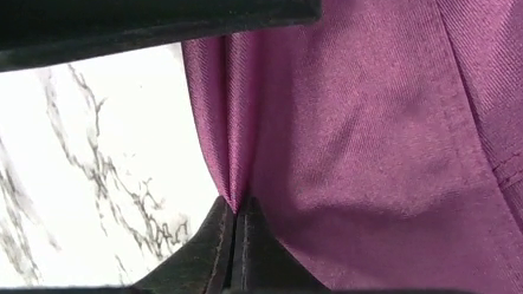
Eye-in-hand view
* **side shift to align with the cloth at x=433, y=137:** 2.0 inches to the right
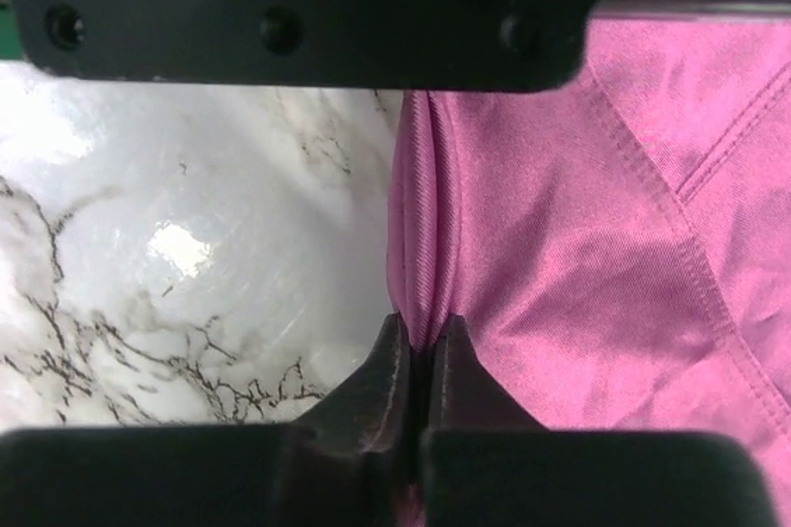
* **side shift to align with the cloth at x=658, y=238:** 2.6 inches to the right
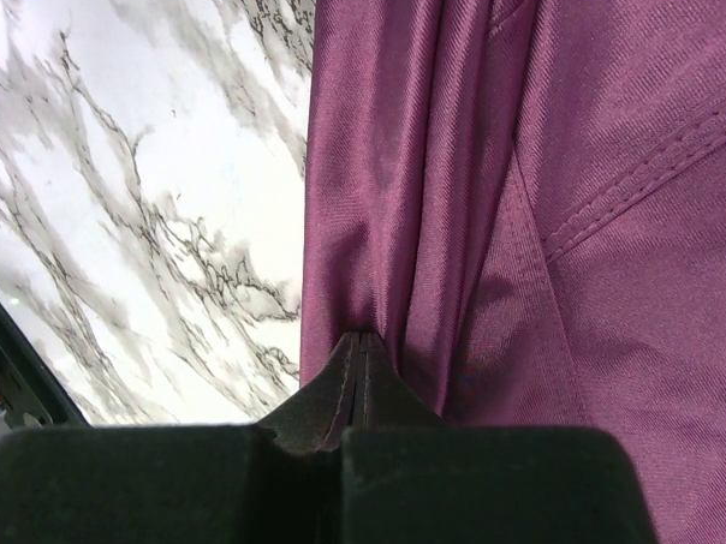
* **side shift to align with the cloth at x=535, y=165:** 1.6 inches to the right
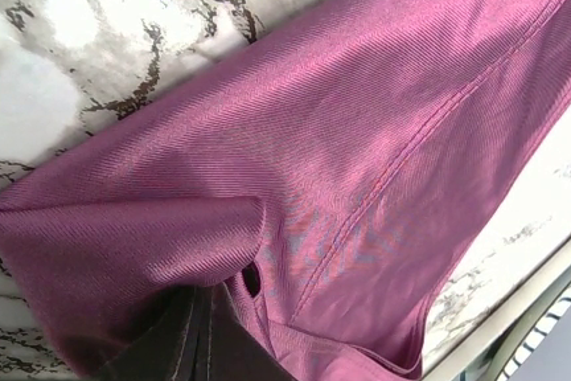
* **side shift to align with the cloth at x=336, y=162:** 1.6 inches to the right
